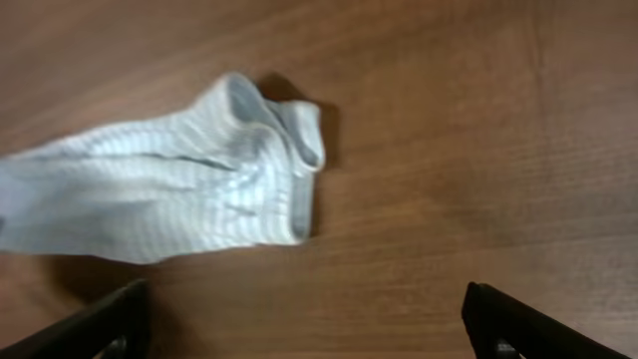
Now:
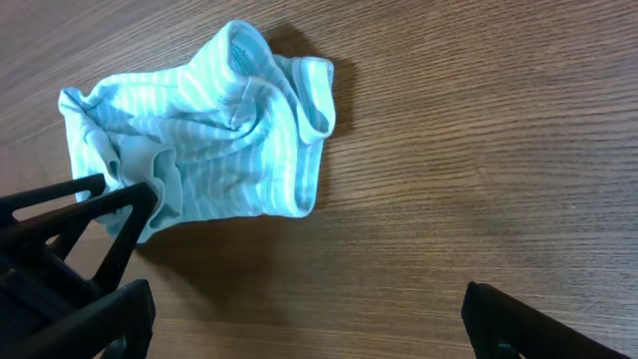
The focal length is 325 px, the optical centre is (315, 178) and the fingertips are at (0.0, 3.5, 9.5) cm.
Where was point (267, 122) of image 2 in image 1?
[263, 160]
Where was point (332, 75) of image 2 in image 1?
[319, 116]
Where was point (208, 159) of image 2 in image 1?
[207, 196]
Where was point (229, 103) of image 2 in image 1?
[231, 145]
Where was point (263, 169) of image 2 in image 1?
[260, 203]
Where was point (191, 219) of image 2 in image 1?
[189, 254]
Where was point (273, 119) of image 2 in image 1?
[268, 157]
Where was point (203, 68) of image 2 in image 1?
[204, 115]
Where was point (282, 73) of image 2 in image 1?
[274, 116]
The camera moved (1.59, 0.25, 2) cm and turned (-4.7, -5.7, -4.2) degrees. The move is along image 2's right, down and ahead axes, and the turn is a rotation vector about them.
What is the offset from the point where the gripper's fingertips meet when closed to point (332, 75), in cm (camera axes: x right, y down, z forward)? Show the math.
Match in image 1: (319, 116)
Lens distortion: small
Corrected for the turn = (319, 116) rotated by (4.7, 5.7, 4.2) degrees = (358, 89)
Parallax in x = 358 − 332 = 26 px
Pixels from centre = 358 − 315 = 43 px
Depth = (focal length × move right − pixels from centre × move ahead) / parallax = (325 × 1.59 − 43 × 2) / 26 = (516.75 − 86) / 26 = 430.75 / 26 = 16.6 cm
Right of the camera = (x − centre x) × depth / focal length = (332 − 315) × 16.6 / 325 = 0.9 cm
Down from the camera = (y − centre y) × depth / focal length = (75 − 178) × 16.6 / 325 = -5.3 cm
From the fingertips = (right, down, depth) − fingertips = (0.9, -5.3, 16.6) − (0.0, 3.5, 9.5) = (0.9, -8.8, 7.1) cm
Between the fingers? no
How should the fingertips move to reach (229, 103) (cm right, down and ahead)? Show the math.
Match in image 1: (231, 145)
Lens distortion: small
Corrected for the turn = (231, 145) rotated by (4.7, 5.7, 4.2) degrees = (267, 114)
Parallax in x = 267 − 229 = 38 px
Pixels from centre = 267 − 315 = -48 px
Depth = (focal length × move right − pixels from centre × move ahead) / parallax = (325 × 1.59 − (-48) × 2) / 38 = (516.75 − (-96)) / 38 = 612.75 / 38 = 16.1 cm
Right of the camera = (x − centre x) × depth / focal length = (229 − 315) × 16.1 / 325 = -4.3 cm
Down from the camera = (y − centre y) × depth / focal length = (103 − 178) × 16.1 / 325 = -3.7 cm
From the fingertips = (right, down, depth) − fingertips = (-4.3, -3.7, 16.1) − (0.0, 3.5, 9.5) = (-4.3, -7.2, 6.6) cm
Between the fingers? no
